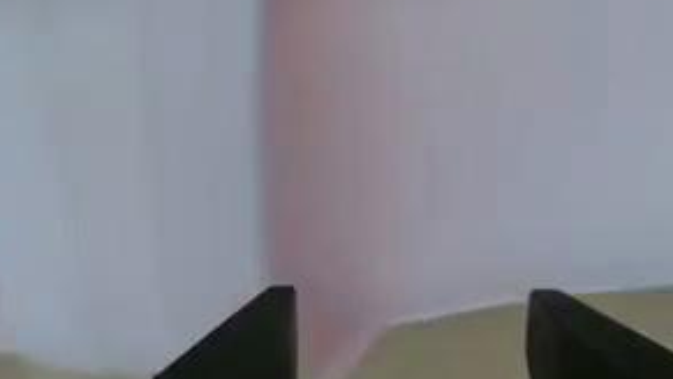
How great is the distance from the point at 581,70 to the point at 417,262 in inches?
2.44

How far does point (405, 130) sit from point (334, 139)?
0.017 meters

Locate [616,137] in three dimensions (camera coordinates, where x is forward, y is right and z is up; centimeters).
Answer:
(18.0, 6.8, 1.3)

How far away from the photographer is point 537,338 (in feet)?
0.337

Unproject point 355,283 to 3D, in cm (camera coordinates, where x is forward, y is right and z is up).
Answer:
(19.2, 0.5, -2.4)

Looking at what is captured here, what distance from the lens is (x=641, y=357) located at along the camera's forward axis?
80mm

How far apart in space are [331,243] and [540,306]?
0.091 m

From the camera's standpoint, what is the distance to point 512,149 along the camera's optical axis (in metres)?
0.182

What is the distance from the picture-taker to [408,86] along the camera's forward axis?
0.179m

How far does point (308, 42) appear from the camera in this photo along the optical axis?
0.572ft

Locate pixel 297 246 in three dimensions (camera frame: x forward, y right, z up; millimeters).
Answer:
(183, -9, -14)

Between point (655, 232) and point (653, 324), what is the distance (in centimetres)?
2.7

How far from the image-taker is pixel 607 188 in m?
0.184

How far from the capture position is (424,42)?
17.6 cm

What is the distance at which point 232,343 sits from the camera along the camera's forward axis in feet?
0.281

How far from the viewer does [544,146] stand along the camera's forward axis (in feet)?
0.595

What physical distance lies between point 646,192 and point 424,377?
0.077 m

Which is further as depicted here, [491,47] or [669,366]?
[491,47]

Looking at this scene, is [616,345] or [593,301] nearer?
[616,345]

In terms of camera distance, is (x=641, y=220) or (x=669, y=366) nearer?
(x=669, y=366)
